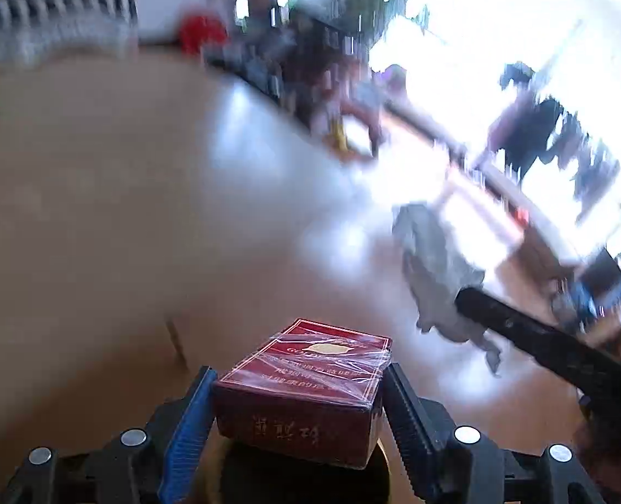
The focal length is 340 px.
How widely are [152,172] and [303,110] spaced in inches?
52.71

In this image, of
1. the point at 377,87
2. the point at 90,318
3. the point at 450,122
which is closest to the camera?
the point at 90,318

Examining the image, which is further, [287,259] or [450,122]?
[450,122]

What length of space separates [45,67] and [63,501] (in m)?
0.586

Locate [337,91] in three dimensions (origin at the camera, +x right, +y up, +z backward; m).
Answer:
(0.145, 0.828, -1.596)

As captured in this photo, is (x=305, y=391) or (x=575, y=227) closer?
(x=305, y=391)

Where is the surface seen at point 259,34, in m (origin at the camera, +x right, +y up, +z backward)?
(-0.381, 1.760, -2.283)

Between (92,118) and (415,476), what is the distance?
16.51 inches

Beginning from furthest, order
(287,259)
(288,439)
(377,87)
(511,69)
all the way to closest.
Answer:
(511,69)
(377,87)
(287,259)
(288,439)

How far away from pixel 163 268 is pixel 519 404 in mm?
1382

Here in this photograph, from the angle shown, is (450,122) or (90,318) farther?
(450,122)

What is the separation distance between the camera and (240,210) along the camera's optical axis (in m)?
0.305

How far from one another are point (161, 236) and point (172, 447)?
20.2 centimetres

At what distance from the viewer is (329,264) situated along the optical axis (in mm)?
1056

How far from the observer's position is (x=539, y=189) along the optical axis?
2.562 m

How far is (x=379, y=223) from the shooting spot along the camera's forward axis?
1.420 metres

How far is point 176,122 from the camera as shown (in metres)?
0.366

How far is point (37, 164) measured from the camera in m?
0.227

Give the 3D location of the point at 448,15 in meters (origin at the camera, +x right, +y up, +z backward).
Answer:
(1.251, 2.177, -2.326)

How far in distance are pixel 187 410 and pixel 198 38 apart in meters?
2.478

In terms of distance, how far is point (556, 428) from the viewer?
3.543 feet

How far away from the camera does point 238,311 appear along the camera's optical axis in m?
0.772

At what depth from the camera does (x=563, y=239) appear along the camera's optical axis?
7.684ft
